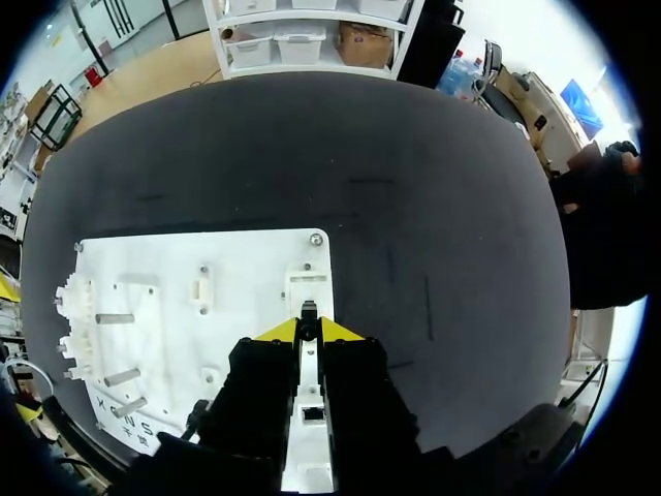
Let me check the distance from the surface at (288, 377) to the white socket block @ (307, 278). Roughly is fine.

about 7 cm

How far is the surface at (152, 288) located from the small black plug @ (307, 310)? Roughly is fine.

about 13 cm

What's the 3D distance the surface at (230, 391) to the surface at (263, 120)? Roughly is fine.

about 22 cm

which one is more distant the small black plug @ (307, 310) or the surface at (152, 288)

the surface at (152, 288)

Of the surface at (339, 162) and the white socket block @ (307, 278), which lies nearer to the camera?

the white socket block @ (307, 278)

What's the depth of the surface at (288, 377) in this frame? Roughly is fine.

about 6 cm

Please tell me the depth of the surface at (449, 374) as seen from the camera. Roughly is fine.

about 14 cm

Next: the surface at (171, 345) or the surface at (263, 120), which is closer to the camera?

the surface at (171, 345)

